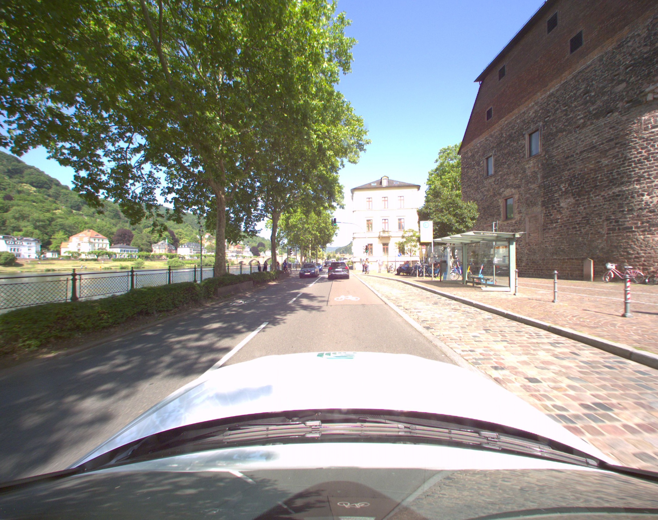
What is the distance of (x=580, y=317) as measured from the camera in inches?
205

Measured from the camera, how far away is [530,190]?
20.0 m

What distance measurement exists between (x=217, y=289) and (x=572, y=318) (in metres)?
12.2

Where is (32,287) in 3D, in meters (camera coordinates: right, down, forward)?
(-9.56, 0.91, 7.80)

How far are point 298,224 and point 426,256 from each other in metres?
38.5

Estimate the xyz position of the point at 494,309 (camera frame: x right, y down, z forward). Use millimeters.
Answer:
(4246, 1323, 6499)

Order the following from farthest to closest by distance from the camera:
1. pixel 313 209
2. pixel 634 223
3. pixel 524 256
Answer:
pixel 313 209
pixel 524 256
pixel 634 223

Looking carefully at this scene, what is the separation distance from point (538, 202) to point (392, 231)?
23.6m

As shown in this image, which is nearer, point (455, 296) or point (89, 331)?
point (89, 331)

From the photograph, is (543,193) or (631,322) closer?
(631,322)

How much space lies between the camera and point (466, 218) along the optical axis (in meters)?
16.6

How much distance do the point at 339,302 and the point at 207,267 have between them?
13.3m

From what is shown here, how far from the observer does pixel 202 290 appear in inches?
403

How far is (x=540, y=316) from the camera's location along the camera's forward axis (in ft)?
17.8

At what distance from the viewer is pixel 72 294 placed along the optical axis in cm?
899

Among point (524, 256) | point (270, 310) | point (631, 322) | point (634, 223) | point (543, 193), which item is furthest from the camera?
point (524, 256)

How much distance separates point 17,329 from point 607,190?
2504cm

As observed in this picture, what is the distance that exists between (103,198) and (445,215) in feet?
66.2

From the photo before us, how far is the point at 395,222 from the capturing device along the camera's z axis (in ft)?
138

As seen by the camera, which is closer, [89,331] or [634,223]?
[89,331]

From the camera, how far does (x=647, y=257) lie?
13139mm

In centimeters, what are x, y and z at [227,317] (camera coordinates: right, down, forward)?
(-308, 170, 717)

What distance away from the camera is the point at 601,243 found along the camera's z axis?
15036 millimetres
